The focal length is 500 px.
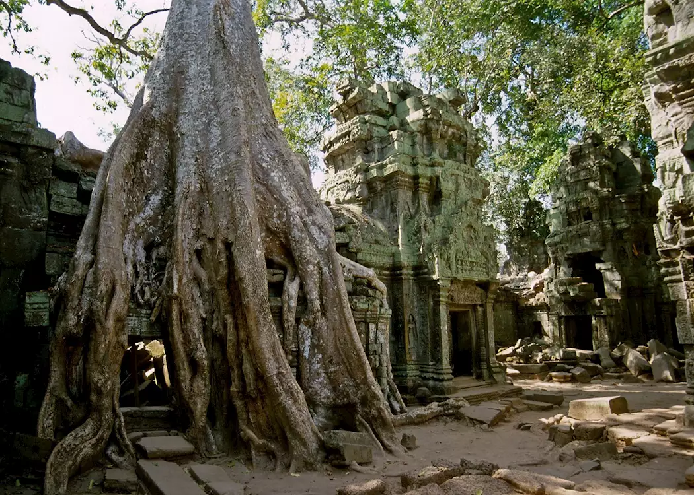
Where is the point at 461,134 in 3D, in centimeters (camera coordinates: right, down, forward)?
(238, -236, 1041)

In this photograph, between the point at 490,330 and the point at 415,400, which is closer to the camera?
the point at 415,400

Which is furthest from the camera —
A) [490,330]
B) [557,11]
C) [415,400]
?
[557,11]

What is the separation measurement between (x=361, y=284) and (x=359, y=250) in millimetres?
1531

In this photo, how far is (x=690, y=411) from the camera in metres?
5.18

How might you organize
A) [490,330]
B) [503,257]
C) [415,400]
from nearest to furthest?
[415,400] → [490,330] → [503,257]

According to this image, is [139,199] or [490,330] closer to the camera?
[139,199]

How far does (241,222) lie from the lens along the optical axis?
5121 millimetres

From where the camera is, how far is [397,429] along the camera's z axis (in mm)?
6234

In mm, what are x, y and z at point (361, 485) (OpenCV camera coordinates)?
(104, 1743, 3656)

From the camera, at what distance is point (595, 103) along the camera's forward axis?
1422cm

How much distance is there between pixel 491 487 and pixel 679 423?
112 inches

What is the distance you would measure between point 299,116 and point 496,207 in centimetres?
934

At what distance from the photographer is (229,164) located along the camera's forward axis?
545 centimetres

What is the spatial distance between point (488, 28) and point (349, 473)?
14228mm

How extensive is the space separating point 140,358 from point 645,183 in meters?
14.4

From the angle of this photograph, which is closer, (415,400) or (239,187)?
(239,187)

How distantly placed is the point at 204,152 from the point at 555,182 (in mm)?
13642

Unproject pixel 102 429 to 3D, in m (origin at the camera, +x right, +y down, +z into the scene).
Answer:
(-2.10, 1.57, 4.29)

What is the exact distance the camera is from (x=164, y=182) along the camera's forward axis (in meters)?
5.85

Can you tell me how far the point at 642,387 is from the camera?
10086 millimetres

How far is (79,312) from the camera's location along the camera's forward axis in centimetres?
446

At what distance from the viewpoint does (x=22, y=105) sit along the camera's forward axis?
5398 millimetres
